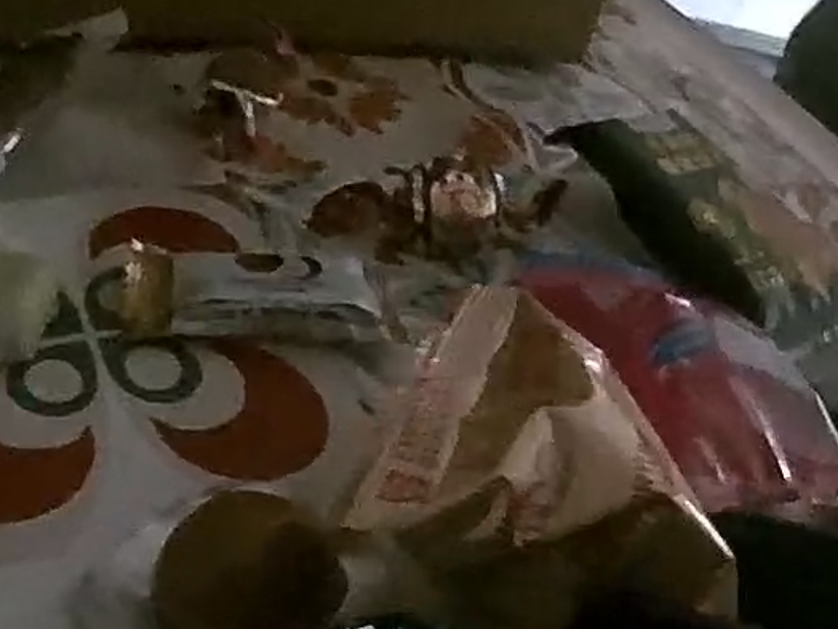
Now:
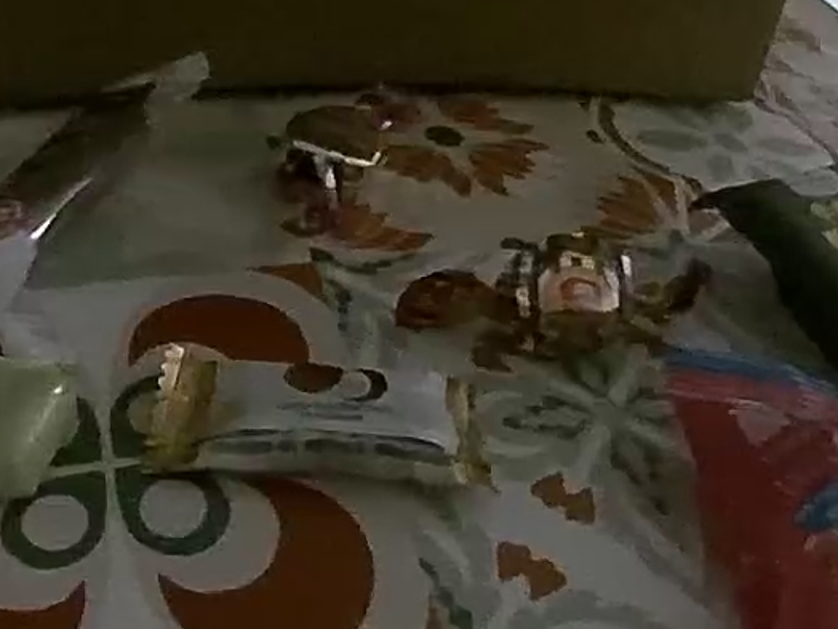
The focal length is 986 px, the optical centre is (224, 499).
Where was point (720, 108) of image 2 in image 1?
[551, 68]
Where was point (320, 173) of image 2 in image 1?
[240, 107]
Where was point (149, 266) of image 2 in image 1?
[90, 185]
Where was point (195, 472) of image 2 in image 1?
[168, 339]
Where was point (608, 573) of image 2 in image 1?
hidden
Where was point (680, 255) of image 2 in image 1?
[537, 178]
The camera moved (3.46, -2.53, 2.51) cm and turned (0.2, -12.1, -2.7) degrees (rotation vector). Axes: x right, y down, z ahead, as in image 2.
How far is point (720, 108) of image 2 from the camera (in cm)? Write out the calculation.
Match in image 1: (551, 68)
Lens distortion: too large to triangulate
Depth by eye: about 25.7 cm
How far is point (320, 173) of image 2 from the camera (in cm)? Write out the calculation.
Match in image 1: (240, 107)
Lens distortion: too large to triangulate
Depth by eye: about 19.4 cm
